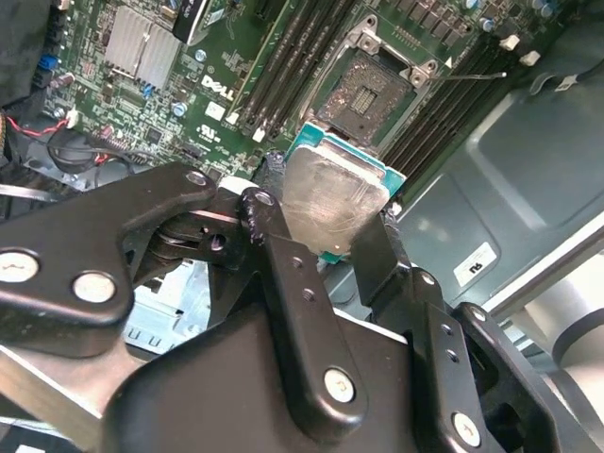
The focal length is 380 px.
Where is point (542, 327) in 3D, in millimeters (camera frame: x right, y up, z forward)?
(238, -101, 364)

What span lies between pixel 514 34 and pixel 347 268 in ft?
0.794

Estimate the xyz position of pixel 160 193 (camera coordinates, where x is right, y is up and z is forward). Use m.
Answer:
(-0.033, 0.007, 0.089)

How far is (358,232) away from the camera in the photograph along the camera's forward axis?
155mm

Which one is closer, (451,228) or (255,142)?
(451,228)

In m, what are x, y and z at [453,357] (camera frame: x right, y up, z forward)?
(0.035, -0.030, 0.085)

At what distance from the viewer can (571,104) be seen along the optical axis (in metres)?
0.233

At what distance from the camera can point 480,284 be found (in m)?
0.228

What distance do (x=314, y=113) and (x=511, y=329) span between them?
0.383 metres

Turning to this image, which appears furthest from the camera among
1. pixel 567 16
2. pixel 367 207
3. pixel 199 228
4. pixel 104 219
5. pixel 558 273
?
pixel 567 16

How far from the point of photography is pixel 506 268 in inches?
8.48

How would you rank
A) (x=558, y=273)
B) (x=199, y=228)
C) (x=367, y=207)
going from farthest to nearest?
1. (x=558, y=273)
2. (x=367, y=207)
3. (x=199, y=228)

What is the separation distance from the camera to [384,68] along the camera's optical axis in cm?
27.3

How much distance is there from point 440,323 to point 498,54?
0.827 ft

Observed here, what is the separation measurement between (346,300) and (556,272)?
0.199 metres

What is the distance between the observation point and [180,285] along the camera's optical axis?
32.8 centimetres

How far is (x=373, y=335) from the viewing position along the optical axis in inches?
3.42

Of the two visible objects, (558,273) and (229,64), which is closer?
(558,273)

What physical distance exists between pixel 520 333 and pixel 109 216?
0.528 meters

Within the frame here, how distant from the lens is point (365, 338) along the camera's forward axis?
0.085m

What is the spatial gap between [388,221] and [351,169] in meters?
0.026

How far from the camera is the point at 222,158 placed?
0.321m

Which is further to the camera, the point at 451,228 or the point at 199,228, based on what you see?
the point at 451,228
